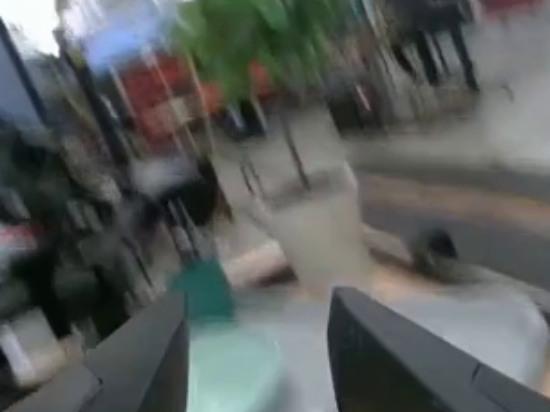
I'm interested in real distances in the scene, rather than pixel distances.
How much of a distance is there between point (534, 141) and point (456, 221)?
0.980m

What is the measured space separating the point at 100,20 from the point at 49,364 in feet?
11.932

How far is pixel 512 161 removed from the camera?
357.0cm

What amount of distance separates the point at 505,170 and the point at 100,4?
2.826m

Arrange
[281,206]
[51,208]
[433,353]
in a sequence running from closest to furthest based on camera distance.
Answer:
[433,353] → [51,208] → [281,206]

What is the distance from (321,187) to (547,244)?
2.114 m

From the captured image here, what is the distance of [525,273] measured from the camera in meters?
2.472

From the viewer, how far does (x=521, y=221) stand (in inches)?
113.84

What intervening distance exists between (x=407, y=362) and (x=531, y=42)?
6285 mm

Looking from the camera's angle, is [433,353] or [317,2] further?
[317,2]

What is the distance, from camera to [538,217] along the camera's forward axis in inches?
113.13

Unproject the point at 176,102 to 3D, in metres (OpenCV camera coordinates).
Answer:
(-0.745, -0.776, 4.358)

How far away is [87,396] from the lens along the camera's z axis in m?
0.064

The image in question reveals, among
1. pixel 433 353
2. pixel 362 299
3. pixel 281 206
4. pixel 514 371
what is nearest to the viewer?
pixel 433 353

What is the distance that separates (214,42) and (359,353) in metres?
0.623

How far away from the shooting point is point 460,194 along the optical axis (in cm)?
345.3

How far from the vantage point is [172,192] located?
1.271m

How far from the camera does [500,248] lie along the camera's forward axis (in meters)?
2.733

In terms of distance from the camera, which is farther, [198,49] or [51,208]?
[198,49]

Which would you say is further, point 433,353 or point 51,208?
point 51,208

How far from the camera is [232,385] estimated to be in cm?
64.2

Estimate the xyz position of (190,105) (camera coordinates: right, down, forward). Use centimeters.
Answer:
(-64.2, -75.3, 439.9)

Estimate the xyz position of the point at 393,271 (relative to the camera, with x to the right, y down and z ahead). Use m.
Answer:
(0.151, 0.086, 0.790)
